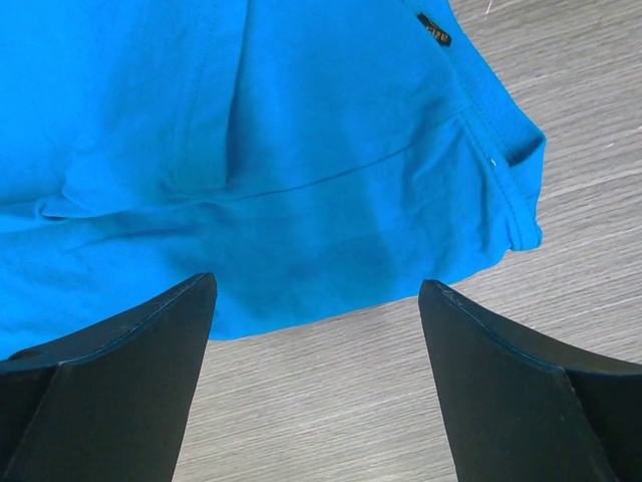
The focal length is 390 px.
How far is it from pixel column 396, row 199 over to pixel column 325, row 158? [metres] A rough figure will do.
The Euclidean distance from pixel column 396, row 199 to pixel column 325, row 158 measures 0.04 metres.

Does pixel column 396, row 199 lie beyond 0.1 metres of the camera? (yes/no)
yes

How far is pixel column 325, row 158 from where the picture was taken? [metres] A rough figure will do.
Pixel column 325, row 158 lies at roughly 0.19 metres from the camera.

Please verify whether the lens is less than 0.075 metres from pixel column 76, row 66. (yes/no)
no

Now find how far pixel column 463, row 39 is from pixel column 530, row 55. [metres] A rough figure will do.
Straight-line distance, pixel column 530, row 55 to pixel column 463, row 39: 0.03 metres.

